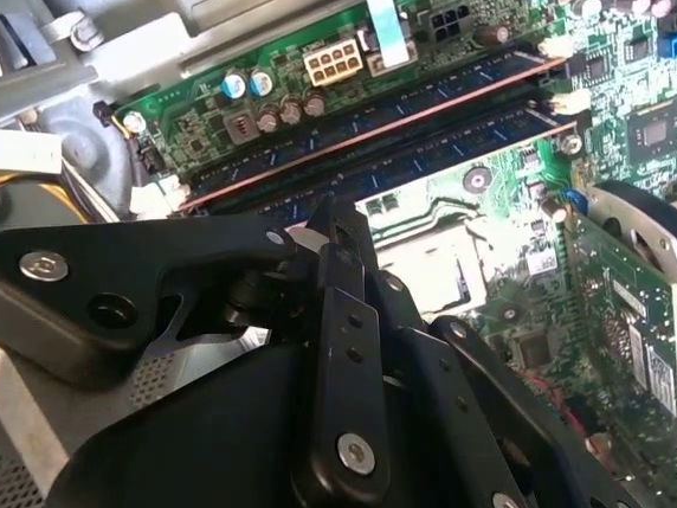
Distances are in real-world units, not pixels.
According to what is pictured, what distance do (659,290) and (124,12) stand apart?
0.690 ft

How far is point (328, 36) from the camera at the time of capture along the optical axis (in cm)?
16.5

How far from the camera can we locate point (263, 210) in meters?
0.185

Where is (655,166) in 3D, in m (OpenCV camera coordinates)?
(0.134, -0.037, 0.199)

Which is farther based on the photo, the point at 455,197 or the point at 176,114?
the point at 455,197

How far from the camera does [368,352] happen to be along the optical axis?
84mm

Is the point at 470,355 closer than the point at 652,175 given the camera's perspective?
Yes

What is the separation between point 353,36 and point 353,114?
0.089ft

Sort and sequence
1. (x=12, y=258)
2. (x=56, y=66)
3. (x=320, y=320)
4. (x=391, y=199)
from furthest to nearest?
(x=391, y=199), (x=56, y=66), (x=320, y=320), (x=12, y=258)

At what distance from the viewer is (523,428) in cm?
9.5

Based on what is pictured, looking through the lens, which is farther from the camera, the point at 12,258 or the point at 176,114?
the point at 176,114

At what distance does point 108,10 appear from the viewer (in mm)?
170

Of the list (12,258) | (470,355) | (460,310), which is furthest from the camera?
(460,310)

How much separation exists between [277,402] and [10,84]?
0.396ft

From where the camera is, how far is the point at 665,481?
21.3 centimetres

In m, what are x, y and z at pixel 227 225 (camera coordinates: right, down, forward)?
(-0.025, -0.006, 0.103)

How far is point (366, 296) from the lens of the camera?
0.390 feet

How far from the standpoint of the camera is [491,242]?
213 mm

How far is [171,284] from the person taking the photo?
87 mm

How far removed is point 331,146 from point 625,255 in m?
0.107

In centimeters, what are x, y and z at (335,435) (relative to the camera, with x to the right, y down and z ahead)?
(0.0, 2.4, 6.4)

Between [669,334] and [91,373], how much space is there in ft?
0.554

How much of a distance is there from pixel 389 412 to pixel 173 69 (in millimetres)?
154
